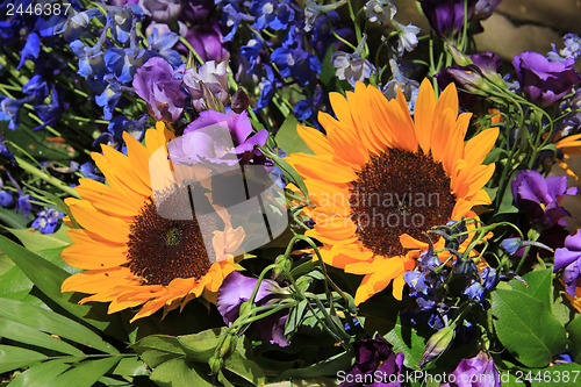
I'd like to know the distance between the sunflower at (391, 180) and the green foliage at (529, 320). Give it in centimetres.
12.0 centimeters
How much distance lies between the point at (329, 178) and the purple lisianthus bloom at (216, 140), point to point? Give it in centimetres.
8.6 centimeters
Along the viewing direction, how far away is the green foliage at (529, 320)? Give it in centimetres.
47.1 centimeters
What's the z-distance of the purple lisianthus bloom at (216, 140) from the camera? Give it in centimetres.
46.5 centimeters
